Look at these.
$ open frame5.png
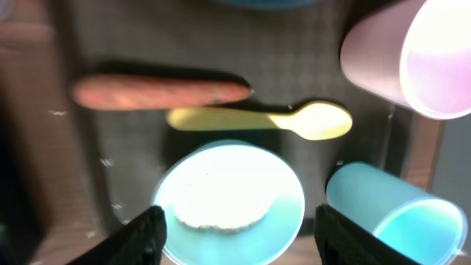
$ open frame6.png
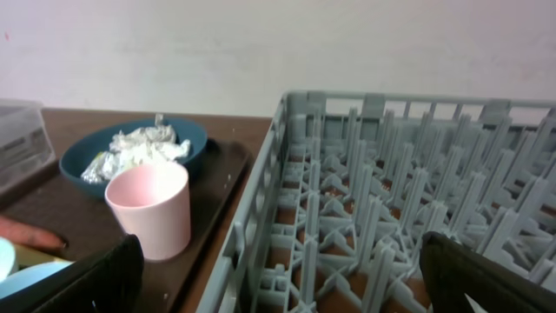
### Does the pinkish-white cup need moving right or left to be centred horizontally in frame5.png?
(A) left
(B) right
(A) left

